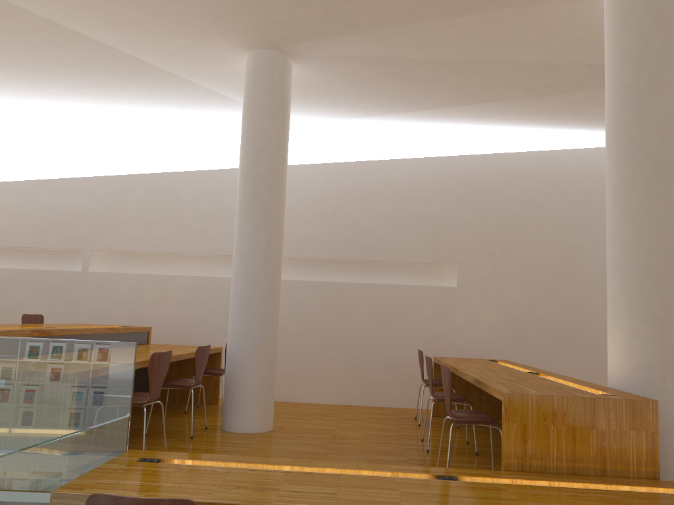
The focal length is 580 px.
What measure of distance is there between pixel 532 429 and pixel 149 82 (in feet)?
16.6

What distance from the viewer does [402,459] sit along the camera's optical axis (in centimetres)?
405

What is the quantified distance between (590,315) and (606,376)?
0.68 meters

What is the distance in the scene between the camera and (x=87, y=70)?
5.88m

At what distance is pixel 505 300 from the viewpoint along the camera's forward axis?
6605 millimetres

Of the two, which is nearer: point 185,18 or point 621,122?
point 621,122

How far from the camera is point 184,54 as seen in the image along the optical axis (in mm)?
5394

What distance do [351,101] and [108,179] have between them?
311 cm

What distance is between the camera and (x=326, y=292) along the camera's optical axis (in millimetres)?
6721

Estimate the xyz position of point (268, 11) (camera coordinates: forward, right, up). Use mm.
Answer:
(4483, -528, 1853)

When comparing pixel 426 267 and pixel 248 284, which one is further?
pixel 426 267

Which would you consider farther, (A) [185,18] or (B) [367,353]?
(B) [367,353]

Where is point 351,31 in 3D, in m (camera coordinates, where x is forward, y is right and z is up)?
(4.65, 0.11, 1.77)

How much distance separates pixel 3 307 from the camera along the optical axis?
689 cm

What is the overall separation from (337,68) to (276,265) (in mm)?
1924

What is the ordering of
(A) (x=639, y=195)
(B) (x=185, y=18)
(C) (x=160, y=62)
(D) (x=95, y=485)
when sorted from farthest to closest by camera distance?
(C) (x=160, y=62) → (B) (x=185, y=18) → (A) (x=639, y=195) → (D) (x=95, y=485)

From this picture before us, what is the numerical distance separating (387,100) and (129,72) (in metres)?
2.63

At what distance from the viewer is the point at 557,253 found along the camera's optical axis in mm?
6641

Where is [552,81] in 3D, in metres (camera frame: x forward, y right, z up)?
(5.35, 1.98, 1.57)

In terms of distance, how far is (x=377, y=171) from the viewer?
6860 mm

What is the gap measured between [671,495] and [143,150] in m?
6.42

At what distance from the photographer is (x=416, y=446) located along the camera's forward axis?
4.49m

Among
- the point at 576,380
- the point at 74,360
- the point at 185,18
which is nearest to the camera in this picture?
the point at 74,360
